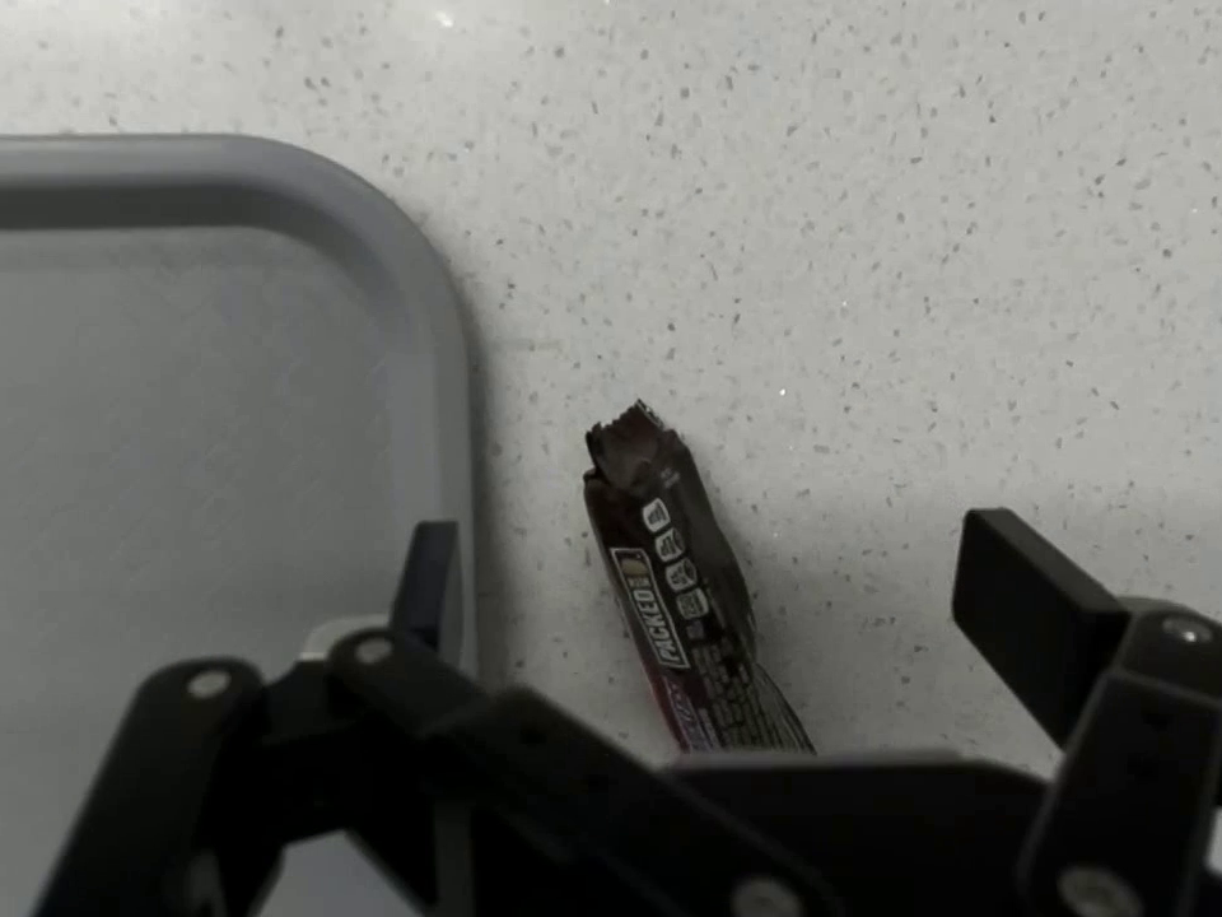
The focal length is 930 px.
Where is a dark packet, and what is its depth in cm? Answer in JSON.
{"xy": [665, 549], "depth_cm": 23.3}
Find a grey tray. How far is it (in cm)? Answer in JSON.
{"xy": [94, 428], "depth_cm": 23.5}
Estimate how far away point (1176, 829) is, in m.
0.075
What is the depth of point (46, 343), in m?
0.231
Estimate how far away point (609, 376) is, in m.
0.255
